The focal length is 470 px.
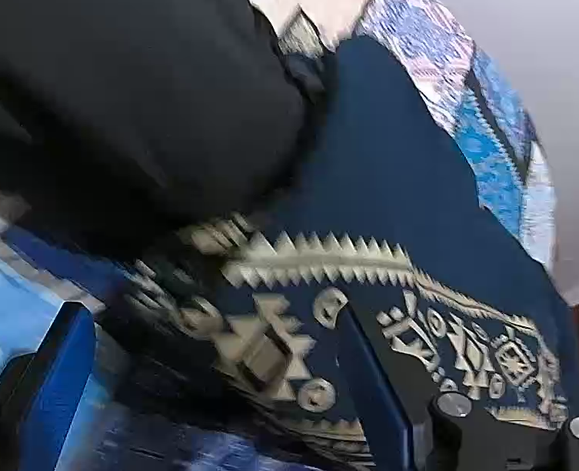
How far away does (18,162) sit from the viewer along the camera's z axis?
0.440 feet

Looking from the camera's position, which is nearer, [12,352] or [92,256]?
[12,352]

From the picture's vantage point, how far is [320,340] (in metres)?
0.14

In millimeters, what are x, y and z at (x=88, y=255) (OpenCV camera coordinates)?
(-74, 8, 164)

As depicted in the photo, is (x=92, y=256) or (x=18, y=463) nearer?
(x=18, y=463)

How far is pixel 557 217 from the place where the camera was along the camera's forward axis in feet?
5.85

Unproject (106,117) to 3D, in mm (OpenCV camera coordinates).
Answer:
(-49, -32, 118)

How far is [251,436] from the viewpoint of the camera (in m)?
0.17

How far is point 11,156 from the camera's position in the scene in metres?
0.13

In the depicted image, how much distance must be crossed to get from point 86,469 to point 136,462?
0.02 m

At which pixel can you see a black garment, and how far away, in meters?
(78, 19), 0.107 meters

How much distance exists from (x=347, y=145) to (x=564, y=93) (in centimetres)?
158.3

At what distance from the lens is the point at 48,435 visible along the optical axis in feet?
0.24

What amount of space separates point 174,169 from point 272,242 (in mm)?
37

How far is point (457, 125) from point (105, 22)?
0.50 m

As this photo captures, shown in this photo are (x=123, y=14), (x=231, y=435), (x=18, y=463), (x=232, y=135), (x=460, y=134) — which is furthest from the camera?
(x=460, y=134)

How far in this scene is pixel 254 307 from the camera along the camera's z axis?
0.426ft

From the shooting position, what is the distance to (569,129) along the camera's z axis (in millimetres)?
1471
